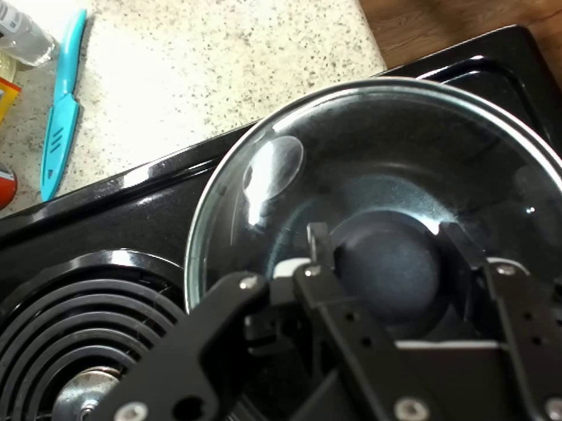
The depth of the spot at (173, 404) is 0.08 meters.
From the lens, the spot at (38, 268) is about 0.36 meters away.
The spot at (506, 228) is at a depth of 0.21 meters.
